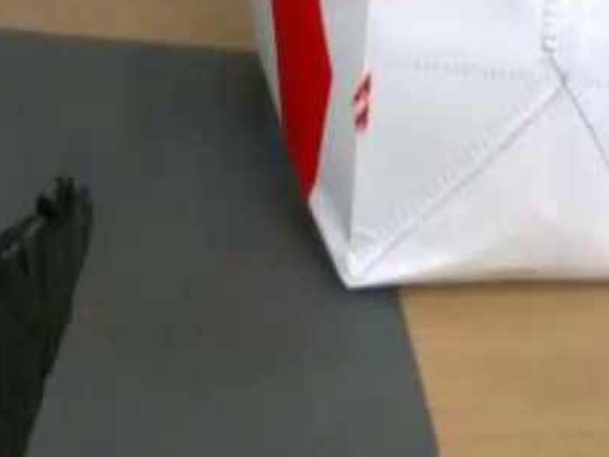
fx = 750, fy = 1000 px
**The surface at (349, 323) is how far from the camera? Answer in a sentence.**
The range from the camera to the surface at (349, 323) is 0.402 m.

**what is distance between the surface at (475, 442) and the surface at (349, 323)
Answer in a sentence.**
As the crow flies, the surface at (475, 442) to the surface at (349, 323) is 0.086 m.

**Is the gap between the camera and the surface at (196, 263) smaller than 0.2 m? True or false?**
false

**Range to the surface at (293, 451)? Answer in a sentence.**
From the viewpoint of this photo, the surface at (293, 451) is 0.337 m away.

